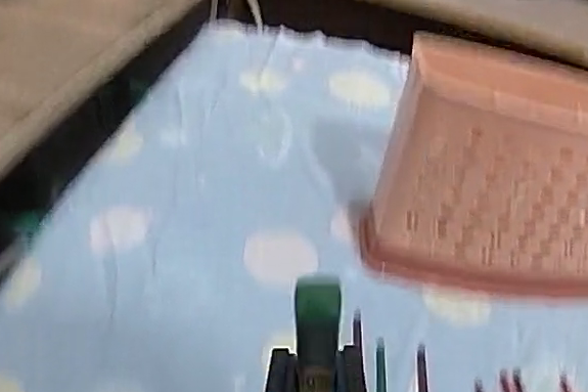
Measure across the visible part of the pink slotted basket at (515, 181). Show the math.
Real size ≈ 16.1 cm
Opposite edges: (484, 293), (549, 62)
Size in the image = sqrt((549 - 484)^2 + (293 - 62)^2) = 240 px
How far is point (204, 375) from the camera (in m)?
0.342
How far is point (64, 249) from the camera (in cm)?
39.4
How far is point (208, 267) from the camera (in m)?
0.402
